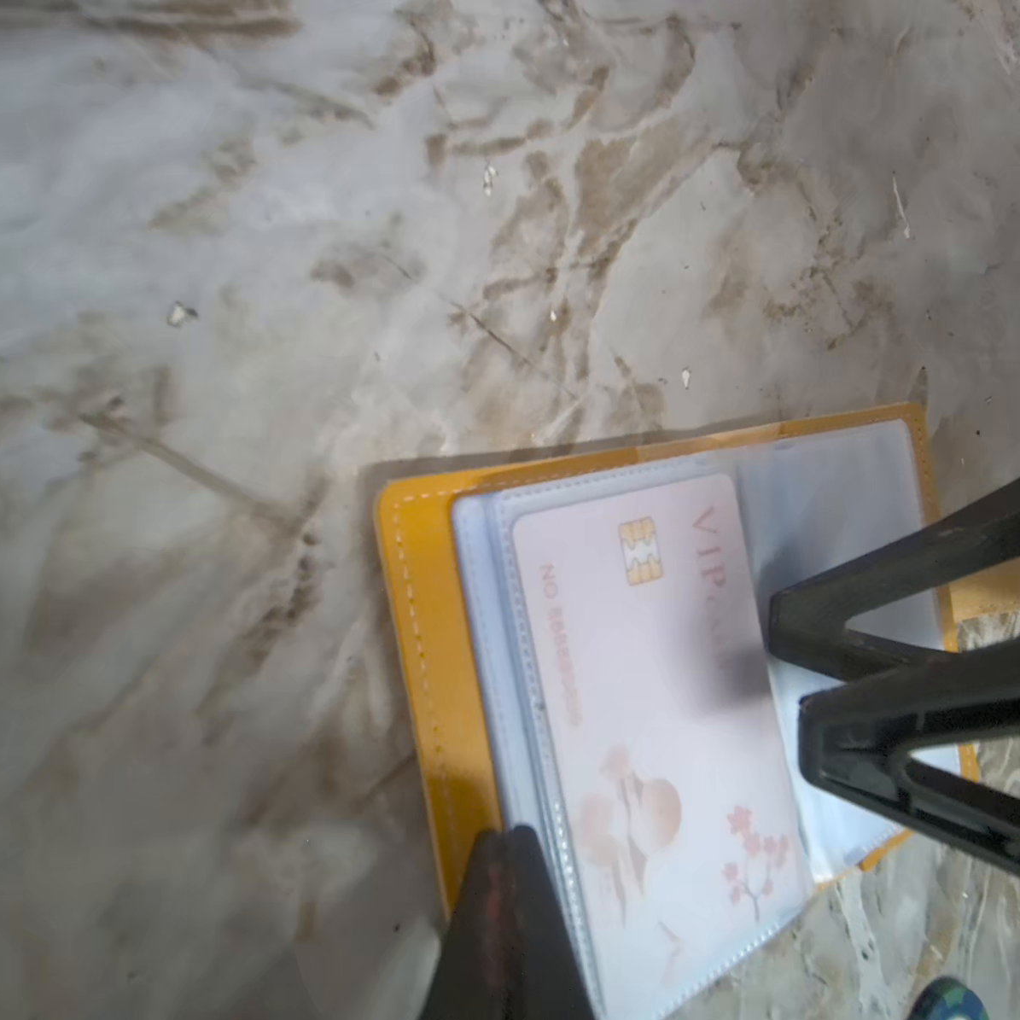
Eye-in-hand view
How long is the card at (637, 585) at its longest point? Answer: I'd put the card at (637, 585) at 3.5 inches.
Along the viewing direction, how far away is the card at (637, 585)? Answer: 4.3 inches, roughly.
